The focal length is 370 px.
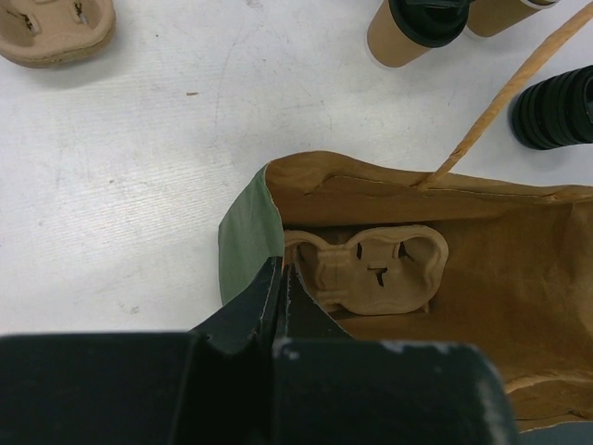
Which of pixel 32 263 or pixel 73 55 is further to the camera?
pixel 32 263

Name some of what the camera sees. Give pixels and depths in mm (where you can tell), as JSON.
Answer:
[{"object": "coffee", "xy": [422, 28], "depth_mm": 349}, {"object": "pulp cup carrier", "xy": [371, 269], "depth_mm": 329}, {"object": "green bag", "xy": [246, 233]}]

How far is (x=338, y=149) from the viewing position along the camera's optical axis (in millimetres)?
427

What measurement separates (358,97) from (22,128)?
13.94 inches

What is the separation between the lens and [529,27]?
1.681 feet

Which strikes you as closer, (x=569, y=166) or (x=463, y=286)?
(x=463, y=286)

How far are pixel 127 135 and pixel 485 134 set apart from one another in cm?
44.2

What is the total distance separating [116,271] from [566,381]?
372 mm

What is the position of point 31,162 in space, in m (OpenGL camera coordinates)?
(-0.252, 0.061, -0.344)

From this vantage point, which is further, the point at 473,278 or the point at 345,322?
the point at 345,322

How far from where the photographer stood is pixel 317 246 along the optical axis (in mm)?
300

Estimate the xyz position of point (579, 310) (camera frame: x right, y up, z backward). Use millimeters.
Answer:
(184, -54, -232)

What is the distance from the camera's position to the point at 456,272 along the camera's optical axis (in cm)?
31.6

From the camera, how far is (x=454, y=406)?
0.030m

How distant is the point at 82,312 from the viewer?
13.75 inches

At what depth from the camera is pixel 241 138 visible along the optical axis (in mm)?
398

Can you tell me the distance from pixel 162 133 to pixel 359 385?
390mm

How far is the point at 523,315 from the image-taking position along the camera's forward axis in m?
0.265
